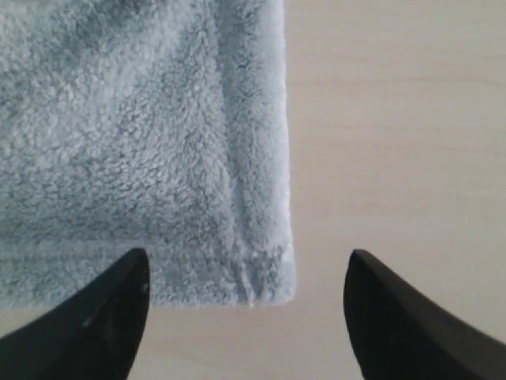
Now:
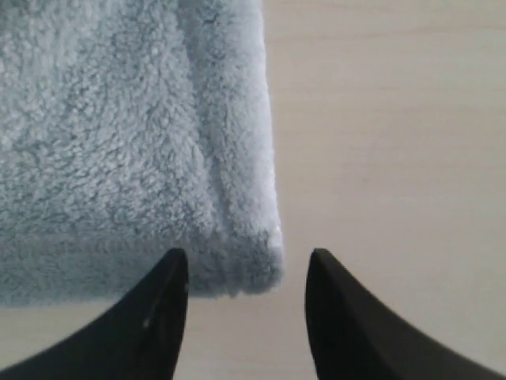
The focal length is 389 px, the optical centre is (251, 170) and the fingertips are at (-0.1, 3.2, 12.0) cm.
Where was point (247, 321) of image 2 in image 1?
[262, 331]
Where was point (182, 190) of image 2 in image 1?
[209, 206]
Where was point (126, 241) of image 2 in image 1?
[157, 249]
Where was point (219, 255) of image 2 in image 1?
[238, 266]
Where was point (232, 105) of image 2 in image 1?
[257, 134]
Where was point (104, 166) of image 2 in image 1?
[145, 182]
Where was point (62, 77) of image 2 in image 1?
[118, 105]
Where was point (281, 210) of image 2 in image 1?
[293, 229]
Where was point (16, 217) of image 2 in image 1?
[64, 223]
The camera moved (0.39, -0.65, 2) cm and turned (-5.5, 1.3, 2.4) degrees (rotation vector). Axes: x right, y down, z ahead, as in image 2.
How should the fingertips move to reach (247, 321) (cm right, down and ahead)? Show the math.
Same point in image 1: (262, 331)
Lens distortion: small
With the camera's turn undone = (262, 331) rotated by (5.5, -1.3, -2.4) degrees = (259, 288)
Parallax in y = 288 - 321 = -33 px
Pixels from centre = 288 - 170 = 118 px
Depth = (focal length * move down - pixels from centre * move ahead) / parallax = (389 * (-0.65) - 118 * 2) / (-33) = (-252.85 - 236) / (-33) = -488.85 / (-33) = 14.8 cm
Right of the camera = (x - centre x) * depth / focal length = (247 - 251) * 14.8 / 389 = -0.2 cm
Down from the camera = (y - centre y) * depth / focal length = (321 - 170) * 14.8 / 389 = 5.7 cm
From the fingertips = (right, down, depth) - fingertips = (-0.2, 5.7, 14.8) - (-0.1, 3.2, 12.0) = (-0.1, 2.5, 2.8) cm
Between the fingers? no
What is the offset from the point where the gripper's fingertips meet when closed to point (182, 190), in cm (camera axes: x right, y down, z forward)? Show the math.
Same point in image 1: (209, 206)
Lens distortion: small
With the camera's turn undone = (209, 206) rotated by (5.5, -1.3, -2.4) degrees = (201, 171)
Parallax in x = 201 - 182 = 19 px
Pixels from centre = 201 - 251 = -50 px
Depth = (focal length * move right - pixels from centre * move ahead) / parallax = (389 * 0.39 - (-50) * 2) / 19 = (151.71 - (-100)) / 19 = 251.71 / 19 = 13.2 cm
Right of the camera = (x - centre x) * depth / focal length = (182 - 251) * 13.2 / 389 = -2.3 cm
Down from the camera = (y - centre y) * depth / focal length = (190 - 170) * 13.2 / 389 = 0.7 cm
From the fingertips = (right, down, depth) - fingertips = (-2.3, 0.7, 13.2) - (-0.1, 3.2, 12.0) = (-2.2, -2.5, 1.2) cm
Between the fingers? no
